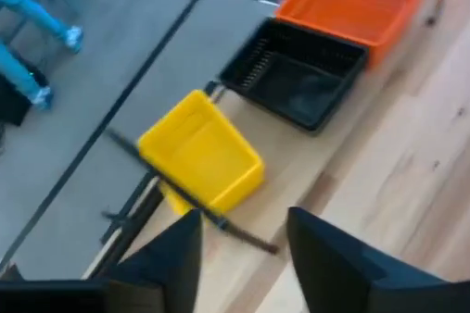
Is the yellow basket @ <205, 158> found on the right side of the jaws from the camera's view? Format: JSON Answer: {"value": false}
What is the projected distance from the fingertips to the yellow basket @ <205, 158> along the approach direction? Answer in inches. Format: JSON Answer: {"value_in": 12.6}
